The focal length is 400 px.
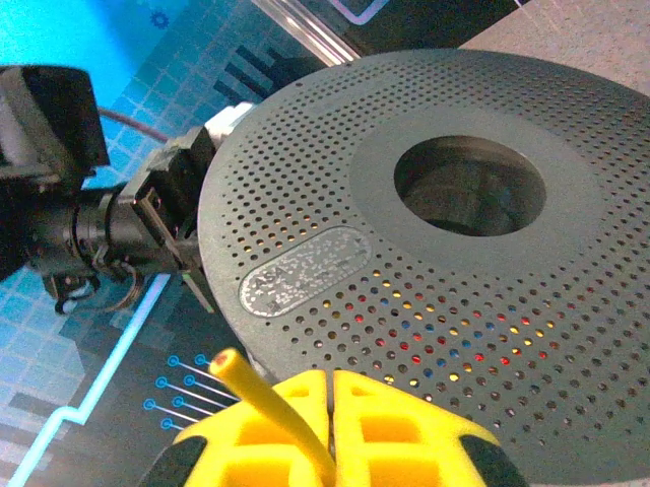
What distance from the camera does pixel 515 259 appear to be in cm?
12.7

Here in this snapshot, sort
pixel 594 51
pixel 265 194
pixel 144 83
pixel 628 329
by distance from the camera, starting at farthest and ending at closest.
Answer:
pixel 144 83, pixel 594 51, pixel 265 194, pixel 628 329

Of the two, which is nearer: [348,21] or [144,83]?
[144,83]

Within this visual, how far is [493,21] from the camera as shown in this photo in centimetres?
62.2

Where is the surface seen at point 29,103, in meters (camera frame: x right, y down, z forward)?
(-0.153, -0.074, 0.203)

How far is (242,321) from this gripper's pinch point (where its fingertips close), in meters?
0.040

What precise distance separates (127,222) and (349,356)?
164mm

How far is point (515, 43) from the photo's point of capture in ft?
1.764

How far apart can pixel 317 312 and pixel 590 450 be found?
7.7cm

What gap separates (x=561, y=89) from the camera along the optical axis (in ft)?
0.571

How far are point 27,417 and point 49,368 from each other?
6.8 centimetres

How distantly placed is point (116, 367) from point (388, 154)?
611 millimetres

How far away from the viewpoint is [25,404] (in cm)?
55.2

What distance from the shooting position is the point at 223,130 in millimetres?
255

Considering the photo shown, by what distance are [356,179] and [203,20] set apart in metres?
0.705

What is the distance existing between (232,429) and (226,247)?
0.079 metres

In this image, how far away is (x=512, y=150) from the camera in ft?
0.508

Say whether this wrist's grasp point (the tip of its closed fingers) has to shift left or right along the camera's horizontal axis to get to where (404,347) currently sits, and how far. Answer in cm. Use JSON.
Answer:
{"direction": "right", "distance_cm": 2.1}

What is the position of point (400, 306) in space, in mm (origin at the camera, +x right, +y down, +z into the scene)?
(22, 18, 118)

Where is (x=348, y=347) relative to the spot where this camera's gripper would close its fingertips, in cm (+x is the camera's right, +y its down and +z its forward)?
(0.5, -0.7, 1.9)

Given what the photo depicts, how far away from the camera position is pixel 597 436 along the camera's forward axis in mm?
96

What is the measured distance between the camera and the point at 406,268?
0.127 metres

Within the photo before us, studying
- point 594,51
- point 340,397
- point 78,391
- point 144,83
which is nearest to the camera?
point 340,397

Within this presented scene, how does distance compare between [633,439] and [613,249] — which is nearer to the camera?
[633,439]

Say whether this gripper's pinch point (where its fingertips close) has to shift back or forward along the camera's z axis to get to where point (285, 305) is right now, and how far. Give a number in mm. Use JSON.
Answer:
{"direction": "forward", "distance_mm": 28}

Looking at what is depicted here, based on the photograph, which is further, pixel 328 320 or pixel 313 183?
pixel 313 183

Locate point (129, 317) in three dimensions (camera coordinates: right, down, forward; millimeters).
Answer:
(-308, 109, 618)
